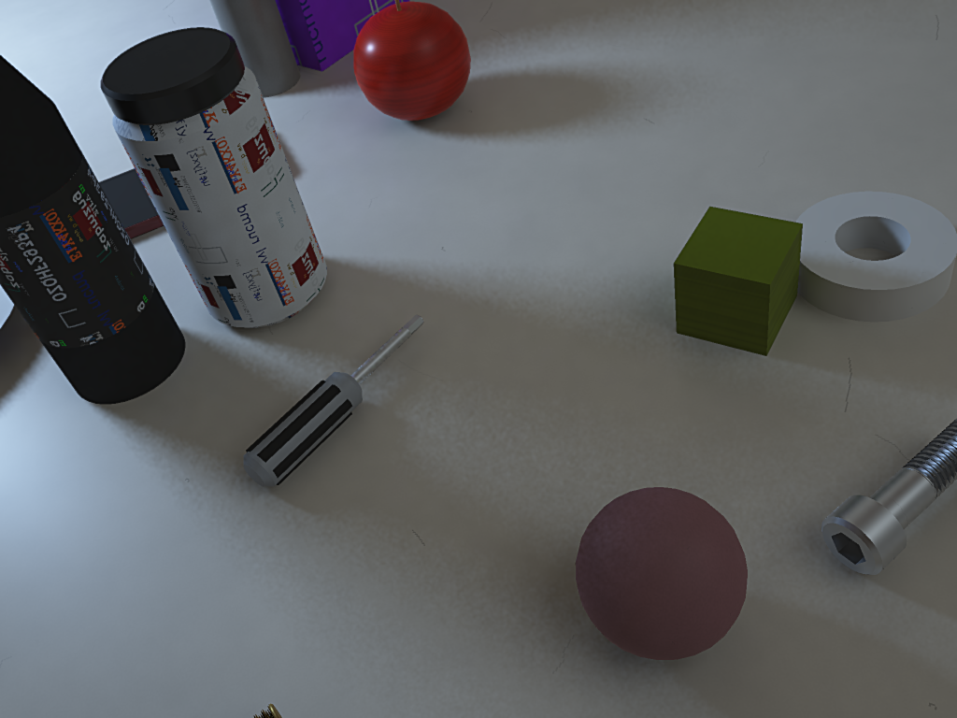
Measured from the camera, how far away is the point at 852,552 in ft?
1.095

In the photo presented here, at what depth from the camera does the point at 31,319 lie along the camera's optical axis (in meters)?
0.433

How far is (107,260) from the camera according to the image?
0.426m

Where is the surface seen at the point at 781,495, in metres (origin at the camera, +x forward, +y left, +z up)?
(0.362, -0.117, -0.053)

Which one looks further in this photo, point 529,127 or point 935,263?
point 529,127

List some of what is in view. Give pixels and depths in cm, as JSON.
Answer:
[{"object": "ball", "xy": [661, 573], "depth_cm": 28.9}, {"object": "jar", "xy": [216, 174], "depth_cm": 41.9}]

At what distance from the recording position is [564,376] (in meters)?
0.427

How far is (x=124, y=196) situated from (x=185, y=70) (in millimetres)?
214

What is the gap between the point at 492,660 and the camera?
33.6cm

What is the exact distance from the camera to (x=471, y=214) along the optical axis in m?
0.527

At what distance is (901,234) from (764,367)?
9.6 cm

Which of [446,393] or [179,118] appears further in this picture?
[446,393]

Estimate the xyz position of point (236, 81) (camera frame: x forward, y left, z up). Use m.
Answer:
(0.412, 0.106, 0.122)

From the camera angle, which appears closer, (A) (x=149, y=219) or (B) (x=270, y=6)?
(A) (x=149, y=219)

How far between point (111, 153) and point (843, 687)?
56.6 cm

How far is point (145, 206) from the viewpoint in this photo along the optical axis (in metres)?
0.579

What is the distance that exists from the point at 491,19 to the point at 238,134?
335 millimetres

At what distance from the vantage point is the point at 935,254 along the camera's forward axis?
412 mm
